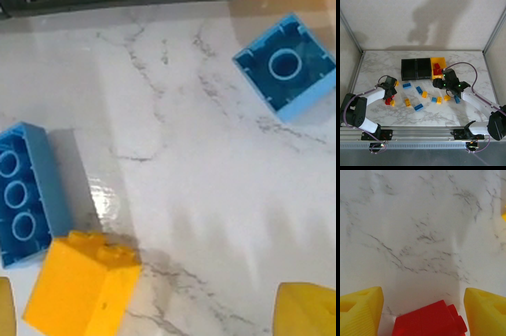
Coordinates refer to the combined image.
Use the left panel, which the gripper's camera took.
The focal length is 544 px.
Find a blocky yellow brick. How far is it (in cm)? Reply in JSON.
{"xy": [84, 288], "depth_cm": 22.4}
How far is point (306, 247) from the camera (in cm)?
22.1
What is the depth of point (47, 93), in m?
0.292
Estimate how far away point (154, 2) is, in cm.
24.5
